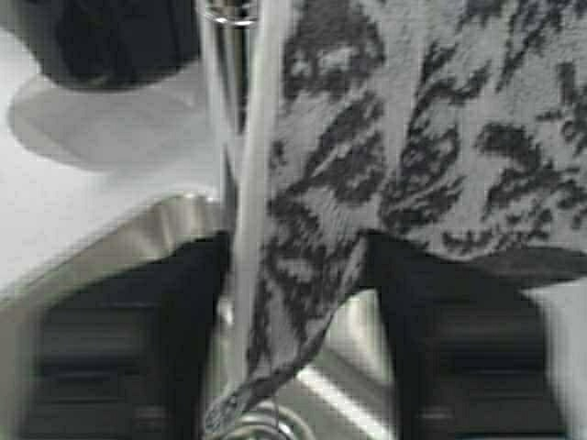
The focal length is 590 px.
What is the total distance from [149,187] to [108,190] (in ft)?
0.103

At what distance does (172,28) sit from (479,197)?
270mm

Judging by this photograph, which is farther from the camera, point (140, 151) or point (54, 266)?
point (140, 151)

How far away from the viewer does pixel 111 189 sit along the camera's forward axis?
46.7 cm

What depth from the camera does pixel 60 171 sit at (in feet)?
1.574

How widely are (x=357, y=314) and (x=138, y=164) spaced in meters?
0.228

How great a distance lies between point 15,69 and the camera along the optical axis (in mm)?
588

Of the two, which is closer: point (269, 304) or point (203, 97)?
point (269, 304)

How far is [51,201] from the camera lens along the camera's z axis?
0.455 metres

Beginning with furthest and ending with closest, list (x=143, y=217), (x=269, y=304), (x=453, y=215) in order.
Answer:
(x=143, y=217) > (x=453, y=215) > (x=269, y=304)

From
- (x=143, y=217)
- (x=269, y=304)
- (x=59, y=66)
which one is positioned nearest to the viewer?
(x=269, y=304)

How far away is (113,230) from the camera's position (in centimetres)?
43.5

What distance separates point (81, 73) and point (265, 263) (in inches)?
10.60

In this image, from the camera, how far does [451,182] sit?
199 millimetres

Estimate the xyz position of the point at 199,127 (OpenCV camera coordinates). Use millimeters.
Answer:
(-102, -68, 518)

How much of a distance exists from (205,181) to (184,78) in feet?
0.339

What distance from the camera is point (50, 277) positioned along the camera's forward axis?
413mm

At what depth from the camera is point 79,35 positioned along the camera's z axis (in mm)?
350

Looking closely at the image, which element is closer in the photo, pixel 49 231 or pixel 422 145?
pixel 422 145

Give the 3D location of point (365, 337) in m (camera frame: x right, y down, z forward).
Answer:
(0.031, 0.084, 0.371)

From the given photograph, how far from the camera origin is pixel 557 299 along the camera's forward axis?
357mm

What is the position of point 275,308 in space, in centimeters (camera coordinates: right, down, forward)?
(-1.1, 2.8, 16.0)

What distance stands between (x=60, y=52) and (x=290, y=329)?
0.878 feet
